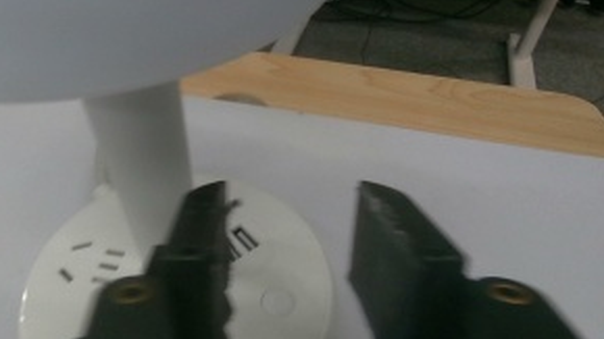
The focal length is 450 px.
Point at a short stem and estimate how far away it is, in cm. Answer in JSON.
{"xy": [140, 171], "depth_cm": 11.4}
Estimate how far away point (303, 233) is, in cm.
18.6
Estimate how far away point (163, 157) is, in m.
0.11
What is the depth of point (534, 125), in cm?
32.2
